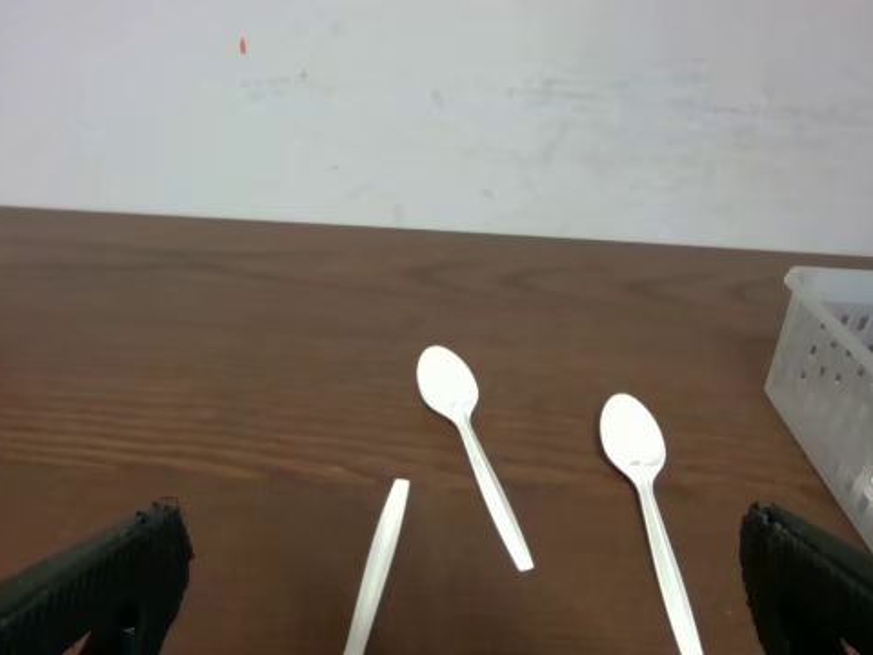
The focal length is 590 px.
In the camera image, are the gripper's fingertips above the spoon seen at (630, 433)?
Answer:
No.
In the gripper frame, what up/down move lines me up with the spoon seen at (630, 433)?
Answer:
It's 5.5in down in the gripper's frame.
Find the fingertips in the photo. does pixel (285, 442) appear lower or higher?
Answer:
Pixel (285, 442) is higher in the photo.
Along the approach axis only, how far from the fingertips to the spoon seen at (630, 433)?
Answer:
Around 8.7in forward.
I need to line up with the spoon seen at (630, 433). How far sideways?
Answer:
4.1in right, approximately.
